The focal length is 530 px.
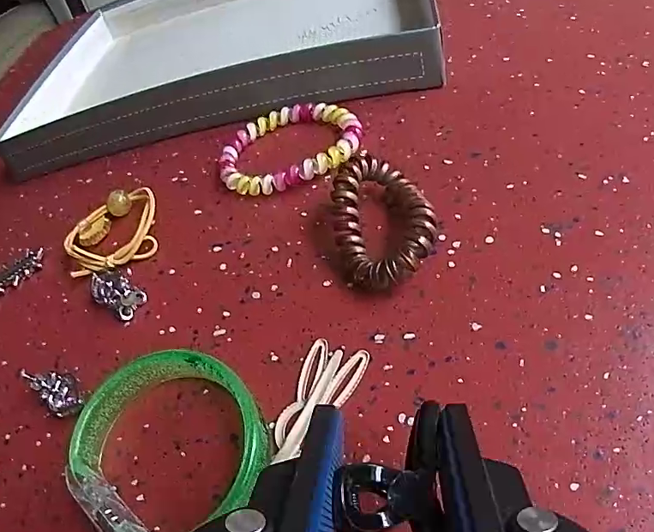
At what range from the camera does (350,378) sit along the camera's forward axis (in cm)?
17.5

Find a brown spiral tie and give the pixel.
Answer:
(384,237)

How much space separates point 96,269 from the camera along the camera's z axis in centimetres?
23.4

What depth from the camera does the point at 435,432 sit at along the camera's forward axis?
0.110 meters

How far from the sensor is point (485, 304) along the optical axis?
0.590 ft

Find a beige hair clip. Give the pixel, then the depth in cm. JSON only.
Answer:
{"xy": [320, 391], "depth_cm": 17.3}

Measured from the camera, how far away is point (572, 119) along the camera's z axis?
0.760 feet

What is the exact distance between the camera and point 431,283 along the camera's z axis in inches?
7.51

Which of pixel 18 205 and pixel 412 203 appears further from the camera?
pixel 18 205

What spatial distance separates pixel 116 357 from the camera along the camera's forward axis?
0.205m

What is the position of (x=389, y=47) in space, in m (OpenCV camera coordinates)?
(0.029, -0.110, 0.250)

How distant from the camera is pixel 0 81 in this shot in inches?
19.83

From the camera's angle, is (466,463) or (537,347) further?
(537,347)

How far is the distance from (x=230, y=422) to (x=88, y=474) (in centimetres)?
5.5

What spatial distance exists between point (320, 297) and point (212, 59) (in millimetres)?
228

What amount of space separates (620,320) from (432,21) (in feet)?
0.616

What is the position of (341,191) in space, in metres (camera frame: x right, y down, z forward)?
(0.005, -0.028, 0.201)

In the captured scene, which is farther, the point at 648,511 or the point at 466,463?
the point at 648,511

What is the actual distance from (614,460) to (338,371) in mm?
95
